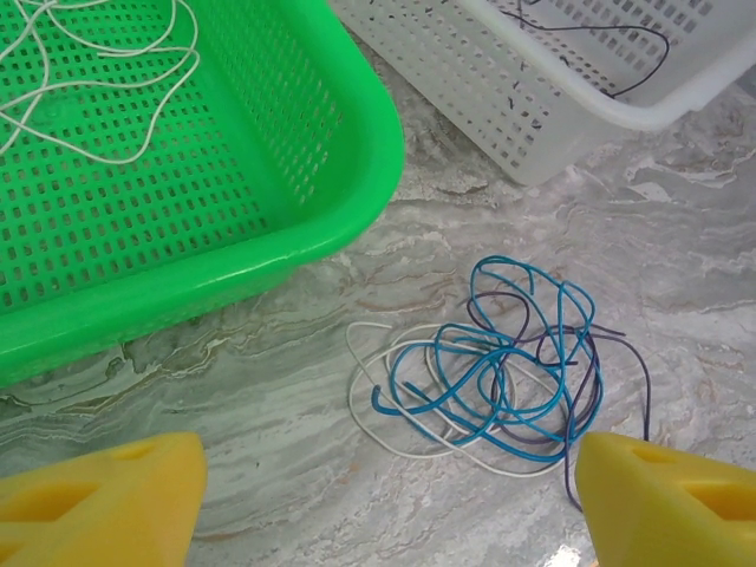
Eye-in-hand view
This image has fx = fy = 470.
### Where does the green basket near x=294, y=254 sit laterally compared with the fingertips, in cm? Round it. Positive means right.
-3

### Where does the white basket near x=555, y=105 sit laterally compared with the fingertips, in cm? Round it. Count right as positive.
9

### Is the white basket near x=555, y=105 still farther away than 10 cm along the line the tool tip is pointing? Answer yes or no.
Yes

